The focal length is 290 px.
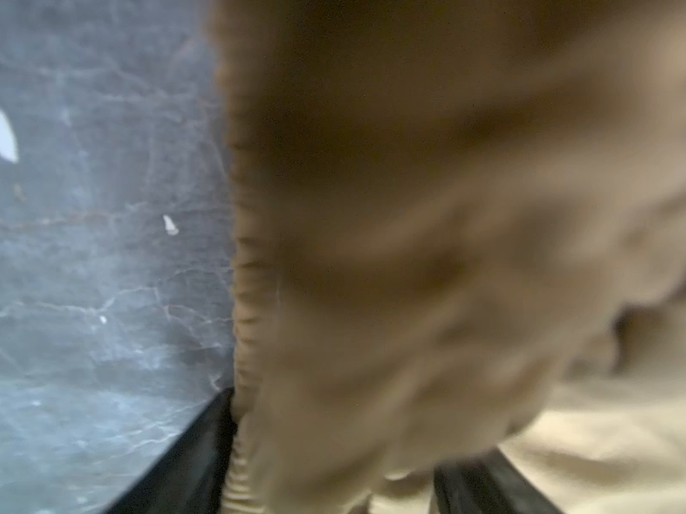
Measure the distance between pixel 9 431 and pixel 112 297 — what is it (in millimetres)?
59

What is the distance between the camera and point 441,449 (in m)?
0.077

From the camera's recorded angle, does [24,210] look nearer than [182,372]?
Yes

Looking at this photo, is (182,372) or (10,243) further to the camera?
(182,372)

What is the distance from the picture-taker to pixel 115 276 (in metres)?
0.069

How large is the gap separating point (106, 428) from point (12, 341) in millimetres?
37

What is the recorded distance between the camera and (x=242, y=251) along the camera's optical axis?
0.071 meters

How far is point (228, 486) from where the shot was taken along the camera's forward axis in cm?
8.2

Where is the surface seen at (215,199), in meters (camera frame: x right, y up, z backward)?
(-0.030, 0.013, -0.066)

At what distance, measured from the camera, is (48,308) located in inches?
2.74

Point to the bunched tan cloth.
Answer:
(407, 268)

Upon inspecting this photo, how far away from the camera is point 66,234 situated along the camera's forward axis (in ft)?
0.205

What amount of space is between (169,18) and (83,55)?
0.056 ft

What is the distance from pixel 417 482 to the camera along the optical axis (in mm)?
89

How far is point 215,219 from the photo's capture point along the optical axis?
68 mm

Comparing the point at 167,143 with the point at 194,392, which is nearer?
the point at 167,143

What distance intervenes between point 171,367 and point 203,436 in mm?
24

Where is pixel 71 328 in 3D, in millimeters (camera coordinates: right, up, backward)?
(-71, -18, -73)
